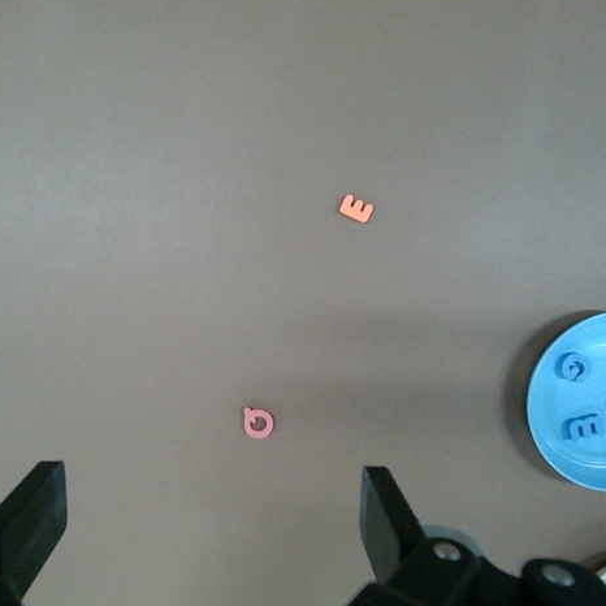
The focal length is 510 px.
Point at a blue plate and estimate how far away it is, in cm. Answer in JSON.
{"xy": [593, 390], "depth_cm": 55.0}
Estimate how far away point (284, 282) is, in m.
0.550
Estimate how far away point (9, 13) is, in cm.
52.9
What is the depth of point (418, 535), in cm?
11.5
